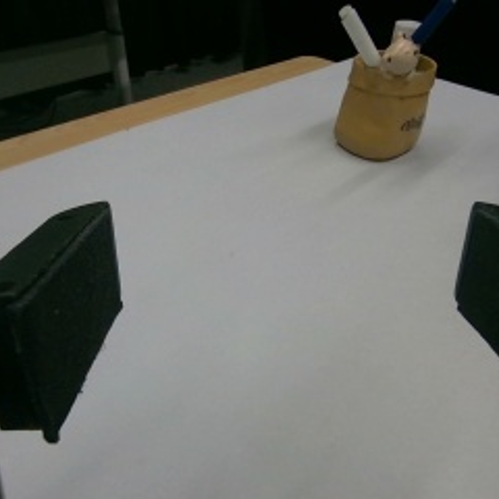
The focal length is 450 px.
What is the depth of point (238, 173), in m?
0.385
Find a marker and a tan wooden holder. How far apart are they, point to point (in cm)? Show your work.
Marker: at (354, 28), depth ≈ 35.0 cm
Tan wooden holder: at (379, 121), depth ≈ 38.9 cm
Offset in the image plane ≈ 6.9 cm
Depth offset = 38.9 - 35.0 = 3.9 cm
Distance = sqrt(offset in the image plane^2 + depth offset^2) = sqrt(6.9^2 + 3.9^2) = 7.9 cm
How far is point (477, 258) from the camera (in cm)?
10.0
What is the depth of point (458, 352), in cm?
24.3
